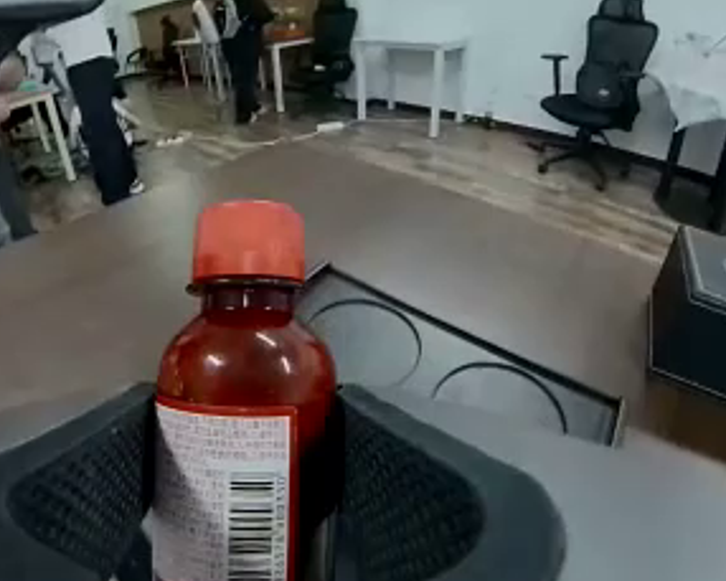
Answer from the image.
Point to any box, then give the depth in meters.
(x=514, y=384), 0.3 m

